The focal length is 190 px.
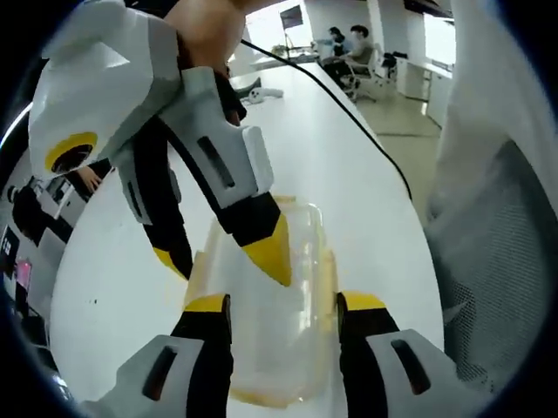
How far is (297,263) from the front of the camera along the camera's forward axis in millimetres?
209

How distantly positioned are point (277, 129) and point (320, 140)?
0.123m

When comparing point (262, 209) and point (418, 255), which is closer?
point (262, 209)

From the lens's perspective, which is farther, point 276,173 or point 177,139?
point 276,173

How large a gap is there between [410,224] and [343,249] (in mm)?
105

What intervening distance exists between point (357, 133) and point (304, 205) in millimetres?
233

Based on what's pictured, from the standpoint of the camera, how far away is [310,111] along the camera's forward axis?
0.474 meters

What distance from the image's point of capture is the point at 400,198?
23.7cm

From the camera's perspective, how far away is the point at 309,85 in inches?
26.37

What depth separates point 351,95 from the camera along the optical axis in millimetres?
2415

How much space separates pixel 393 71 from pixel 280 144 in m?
4.058

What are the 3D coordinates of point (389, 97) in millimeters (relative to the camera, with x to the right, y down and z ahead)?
(1903, -2008, 2477)

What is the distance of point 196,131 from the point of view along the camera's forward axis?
0.071 meters

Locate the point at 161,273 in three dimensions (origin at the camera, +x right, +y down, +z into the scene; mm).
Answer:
(-188, 100, 228)

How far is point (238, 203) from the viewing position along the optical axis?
86 mm

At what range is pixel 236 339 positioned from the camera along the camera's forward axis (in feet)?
0.529

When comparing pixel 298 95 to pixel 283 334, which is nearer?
pixel 283 334
